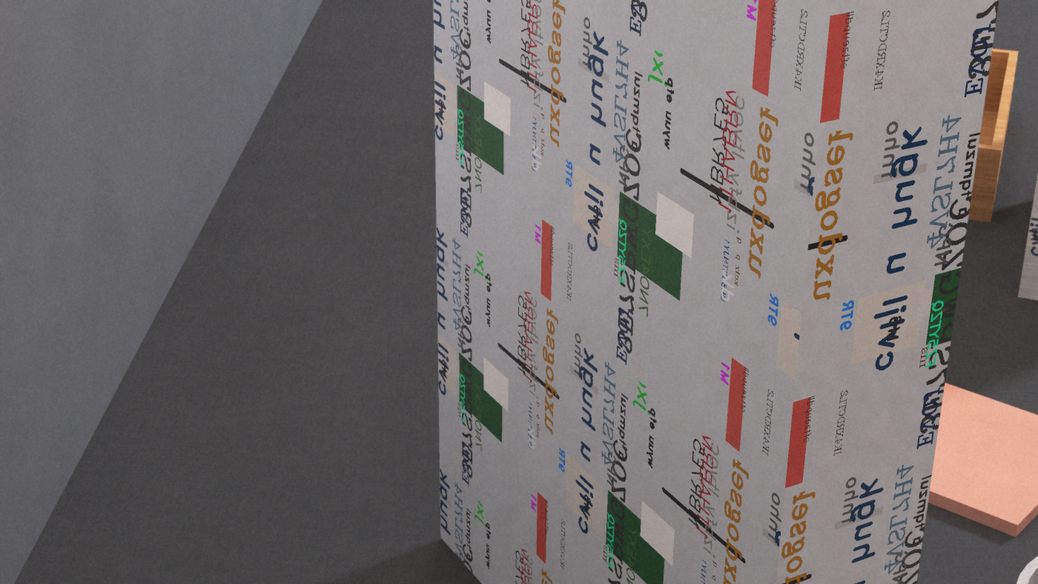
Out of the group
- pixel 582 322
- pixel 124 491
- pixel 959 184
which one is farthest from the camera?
pixel 124 491

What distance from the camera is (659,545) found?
51.4 cm

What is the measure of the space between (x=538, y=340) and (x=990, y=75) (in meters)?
0.634

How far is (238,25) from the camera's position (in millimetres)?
1014

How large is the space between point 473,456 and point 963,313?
1.099 feet

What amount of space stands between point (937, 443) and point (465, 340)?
0.782 feet

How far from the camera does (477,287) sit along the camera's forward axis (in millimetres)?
590

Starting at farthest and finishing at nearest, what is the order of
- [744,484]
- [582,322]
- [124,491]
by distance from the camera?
1. [124,491]
2. [582,322]
3. [744,484]

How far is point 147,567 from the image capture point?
65.3 centimetres

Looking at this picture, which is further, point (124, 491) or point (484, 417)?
point (124, 491)

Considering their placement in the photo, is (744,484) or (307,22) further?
(307,22)

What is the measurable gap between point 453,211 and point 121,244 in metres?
0.242

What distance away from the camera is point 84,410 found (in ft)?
2.382

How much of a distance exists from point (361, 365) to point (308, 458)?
0.083 metres

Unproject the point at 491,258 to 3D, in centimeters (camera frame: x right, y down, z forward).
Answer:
(-0.9, -1.2, 57.6)

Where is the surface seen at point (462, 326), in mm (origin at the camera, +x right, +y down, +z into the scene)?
(-20, 12, 609)

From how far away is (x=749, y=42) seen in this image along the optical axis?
16.48 inches

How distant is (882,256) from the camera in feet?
1.410

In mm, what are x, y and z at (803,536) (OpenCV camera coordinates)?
(77, 67, 459)

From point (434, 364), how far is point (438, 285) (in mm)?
183

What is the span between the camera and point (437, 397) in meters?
0.772

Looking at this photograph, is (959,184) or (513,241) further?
(513,241)

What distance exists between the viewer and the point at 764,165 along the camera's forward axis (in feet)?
1.392
